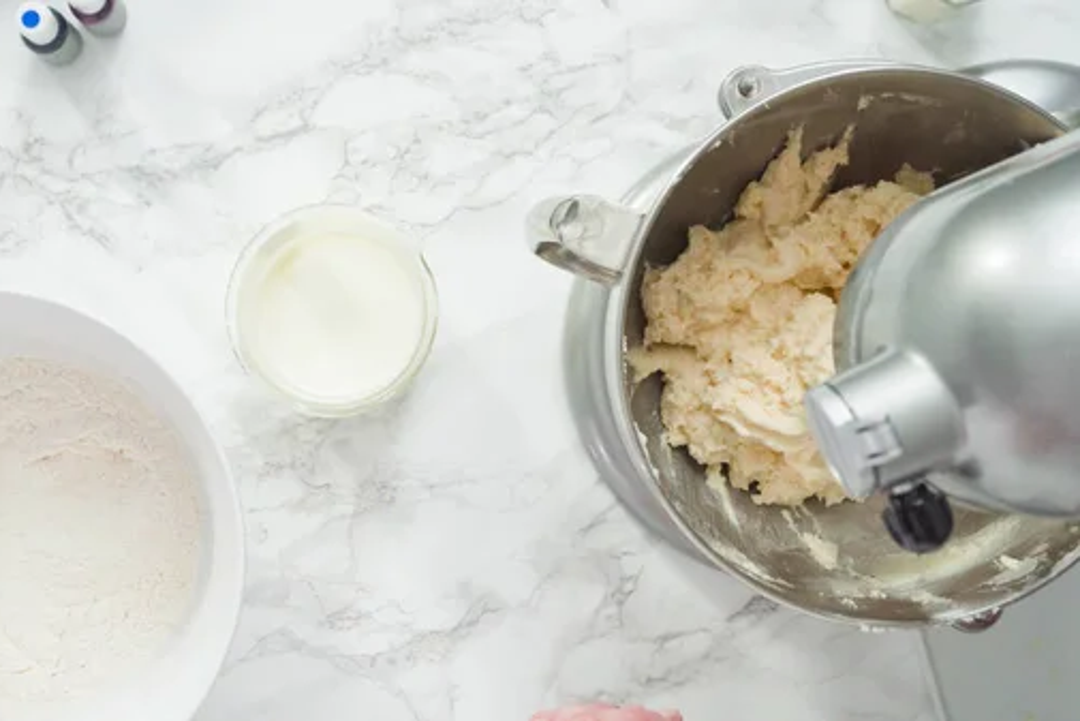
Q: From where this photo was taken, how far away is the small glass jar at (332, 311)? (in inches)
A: 30 in
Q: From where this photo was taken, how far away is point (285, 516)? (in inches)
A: 30 in
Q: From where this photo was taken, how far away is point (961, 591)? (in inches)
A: 27 in
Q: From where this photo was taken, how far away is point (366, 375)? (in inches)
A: 30 in
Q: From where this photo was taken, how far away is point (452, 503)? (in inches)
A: 30 in
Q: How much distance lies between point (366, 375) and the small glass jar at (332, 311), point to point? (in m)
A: 0.03 m
